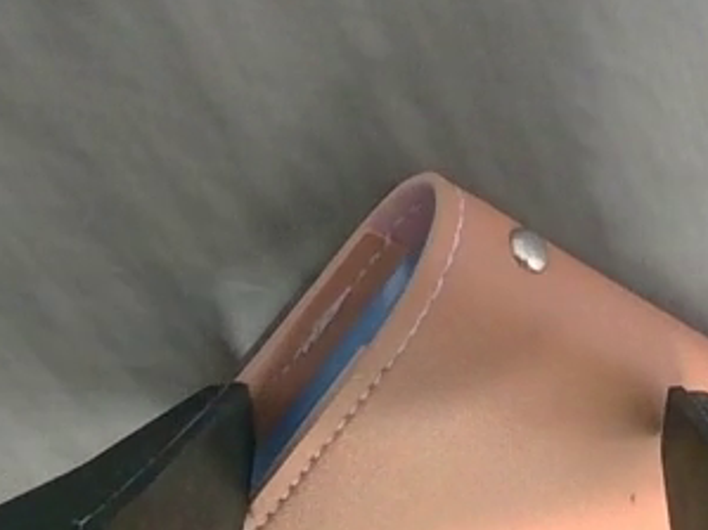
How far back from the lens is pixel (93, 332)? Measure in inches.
approx. 5.6 in
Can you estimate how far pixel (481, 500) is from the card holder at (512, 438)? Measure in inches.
approx. 0.4 in
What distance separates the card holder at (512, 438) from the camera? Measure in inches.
approx. 5.5 in
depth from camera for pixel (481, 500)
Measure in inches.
approx. 5.7 in
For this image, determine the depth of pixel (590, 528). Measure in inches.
approx. 5.9 in
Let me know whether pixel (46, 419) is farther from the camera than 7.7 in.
no
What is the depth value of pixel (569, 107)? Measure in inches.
approx. 5.4 in
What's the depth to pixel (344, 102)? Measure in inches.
approx. 5.2 in
